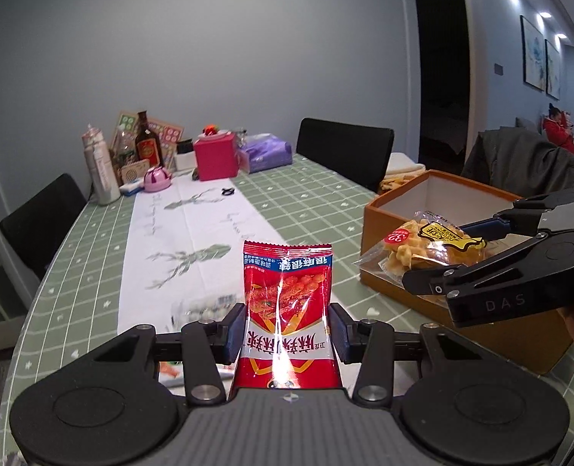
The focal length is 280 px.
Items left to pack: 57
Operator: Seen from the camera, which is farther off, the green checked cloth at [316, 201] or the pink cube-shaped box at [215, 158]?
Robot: pink cube-shaped box
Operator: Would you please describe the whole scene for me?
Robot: A long table with a green checked covering and a white strip down the middle stands in a room with dark chairs around it. A black gripper in front holds a shiny red bag, while another on the right holds a yellow and red bag near an open cardboard box. Bottles, a pink box and other items are gathered at the far end of the table.
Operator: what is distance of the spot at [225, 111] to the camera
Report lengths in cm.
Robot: 104.1
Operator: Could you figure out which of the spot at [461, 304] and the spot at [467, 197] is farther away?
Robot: spot at [467, 197]
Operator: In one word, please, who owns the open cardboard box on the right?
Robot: Unknown
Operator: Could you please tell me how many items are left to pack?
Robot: There are 57 items left to pack.
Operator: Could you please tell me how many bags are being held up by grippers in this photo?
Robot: Two bags are being held up by grippers.
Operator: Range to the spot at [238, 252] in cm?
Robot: 47.6
